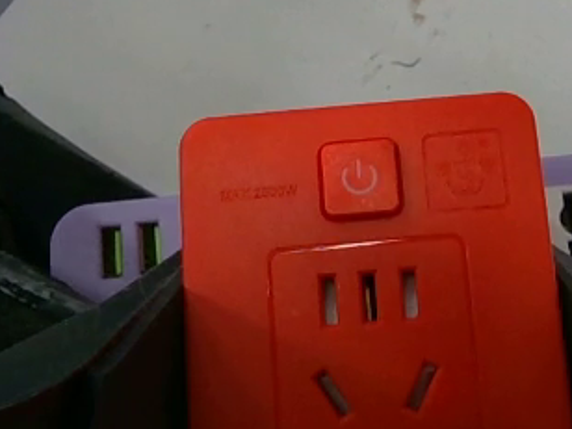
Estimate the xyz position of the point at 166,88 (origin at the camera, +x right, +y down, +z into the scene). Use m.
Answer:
(-0.074, -0.079, 0.467)

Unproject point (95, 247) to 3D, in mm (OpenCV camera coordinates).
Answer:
(-45, 8, 181)

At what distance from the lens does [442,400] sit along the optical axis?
11.0cm

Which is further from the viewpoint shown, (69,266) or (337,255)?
(69,266)

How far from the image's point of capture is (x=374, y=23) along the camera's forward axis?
40.9 centimetres

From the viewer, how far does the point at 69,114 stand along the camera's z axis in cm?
49.8

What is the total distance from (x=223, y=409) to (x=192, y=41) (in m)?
0.384

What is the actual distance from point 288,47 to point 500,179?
334 mm

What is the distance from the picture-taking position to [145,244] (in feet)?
0.598

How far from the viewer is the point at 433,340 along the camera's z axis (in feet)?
0.365

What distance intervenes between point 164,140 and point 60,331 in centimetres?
35.9

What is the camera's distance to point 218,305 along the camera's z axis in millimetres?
117

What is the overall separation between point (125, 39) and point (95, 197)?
11.30 inches

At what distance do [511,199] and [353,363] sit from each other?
0.036 m

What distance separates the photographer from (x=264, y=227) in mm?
118

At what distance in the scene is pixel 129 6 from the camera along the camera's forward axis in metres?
0.508

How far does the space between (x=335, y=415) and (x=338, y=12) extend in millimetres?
346

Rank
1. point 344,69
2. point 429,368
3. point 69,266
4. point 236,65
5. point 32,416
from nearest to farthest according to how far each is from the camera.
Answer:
point 32,416 < point 429,368 < point 69,266 < point 344,69 < point 236,65

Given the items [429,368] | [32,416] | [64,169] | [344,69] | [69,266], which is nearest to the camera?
[32,416]

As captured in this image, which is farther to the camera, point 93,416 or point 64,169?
point 64,169

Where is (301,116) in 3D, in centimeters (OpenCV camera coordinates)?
(0.3, -1.6, 12.0)

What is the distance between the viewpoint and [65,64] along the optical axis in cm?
51.7

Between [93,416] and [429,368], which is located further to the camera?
[429,368]
